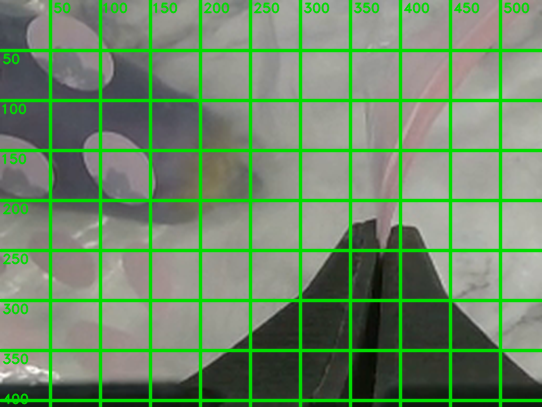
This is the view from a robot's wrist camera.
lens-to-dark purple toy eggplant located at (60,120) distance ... 37.1 cm.
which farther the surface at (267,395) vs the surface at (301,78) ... The surface at (301,78).
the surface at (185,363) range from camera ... 37.4 cm.
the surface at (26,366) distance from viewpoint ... 38.2 cm.
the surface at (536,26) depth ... 35.3 cm.
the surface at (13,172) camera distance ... 37.6 cm.
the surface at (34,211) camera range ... 38.1 cm.
